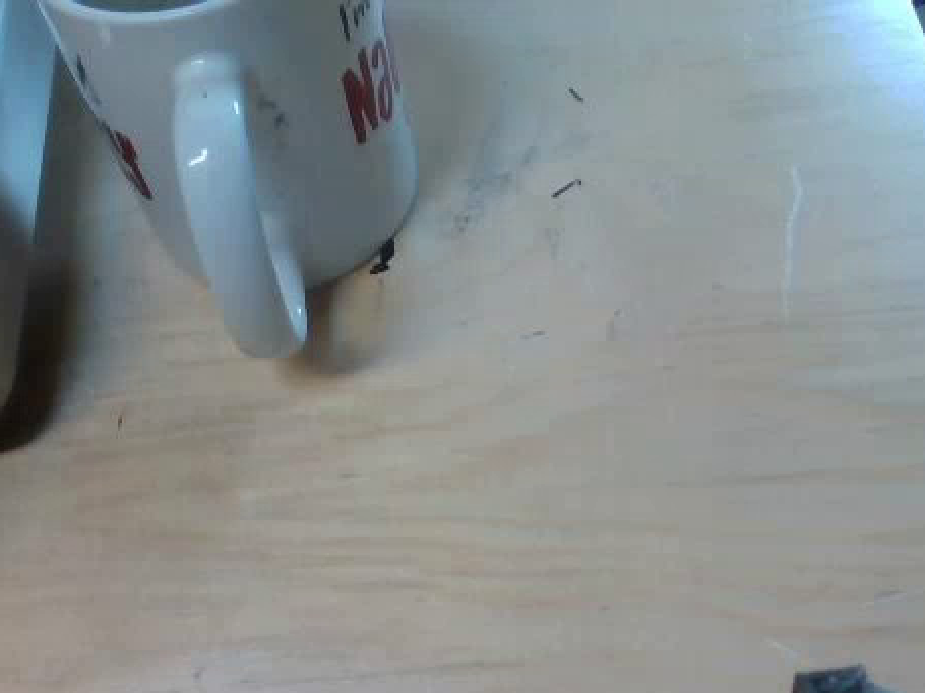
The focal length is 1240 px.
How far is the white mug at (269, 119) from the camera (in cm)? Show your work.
Physical size: about 7.7 cm
Edge pixels: (136, 192), (393, 53)
Size in pixels = sqrt((393 - 136)^2 + (192 - 53)^2) = 292 px
Depth = focal length * physical size / size in pixels = 1240 * 7.7 / 292 = 32.7 cm
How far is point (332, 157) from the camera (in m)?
0.318
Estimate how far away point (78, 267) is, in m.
0.374
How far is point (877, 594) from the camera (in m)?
0.282
